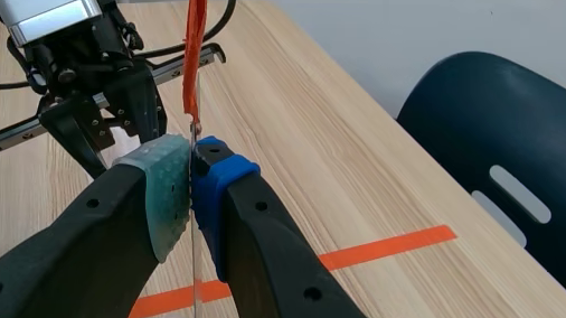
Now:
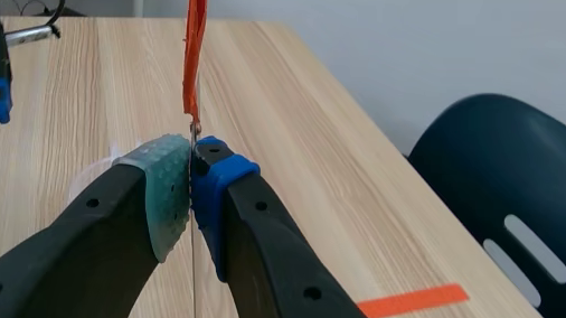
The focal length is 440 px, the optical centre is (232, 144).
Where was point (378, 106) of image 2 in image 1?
[366, 77]
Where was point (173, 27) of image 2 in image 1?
[162, 9]
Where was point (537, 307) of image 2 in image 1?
[525, 247]
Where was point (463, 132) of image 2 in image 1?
[446, 90]
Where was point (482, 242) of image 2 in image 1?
[471, 193]
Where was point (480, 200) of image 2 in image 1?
[465, 153]
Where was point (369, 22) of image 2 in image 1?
out of view
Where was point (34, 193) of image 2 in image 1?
[43, 169]
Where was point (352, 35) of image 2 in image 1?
[337, 8]
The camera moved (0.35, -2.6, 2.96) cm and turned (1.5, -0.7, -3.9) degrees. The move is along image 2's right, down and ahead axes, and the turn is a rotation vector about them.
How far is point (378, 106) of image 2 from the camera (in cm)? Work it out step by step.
Same point in image 1: (366, 77)
Lens distortion: small
With the camera's turn undone = (366, 77) rotated by (-1.5, 0.7, 3.9) degrees = (375, 98)
Shift in y = 98 - 106 = -8 px, too small to triangulate
Estimated depth: about 110.2 cm
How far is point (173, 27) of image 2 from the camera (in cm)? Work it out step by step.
Same point in image 1: (162, 9)
Lens distortion: small
With the camera's turn undone = (162, 9) rotated by (-1.5, 0.7, 3.9) degrees = (177, 18)
Shift in y = 18 - 27 = -9 px, too small to triangulate
Estimated depth: about 85.0 cm
